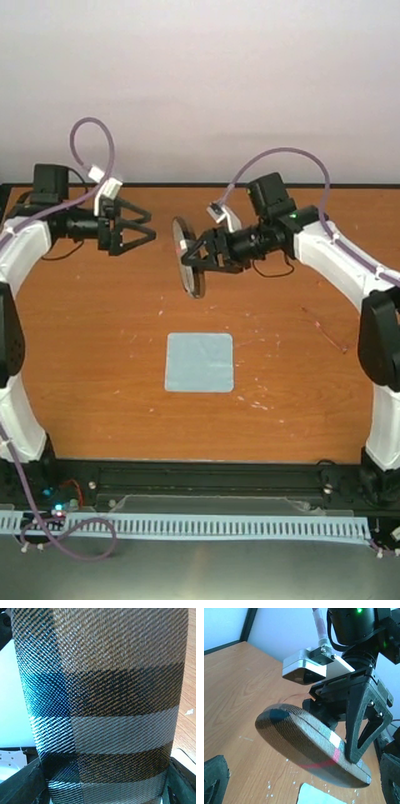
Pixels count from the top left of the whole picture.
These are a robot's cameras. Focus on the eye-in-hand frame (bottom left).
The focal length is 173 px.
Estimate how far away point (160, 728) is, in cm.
6.7
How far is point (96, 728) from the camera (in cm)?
6.5
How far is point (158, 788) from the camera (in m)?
0.08
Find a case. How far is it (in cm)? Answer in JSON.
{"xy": [105, 687], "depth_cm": 6.0}
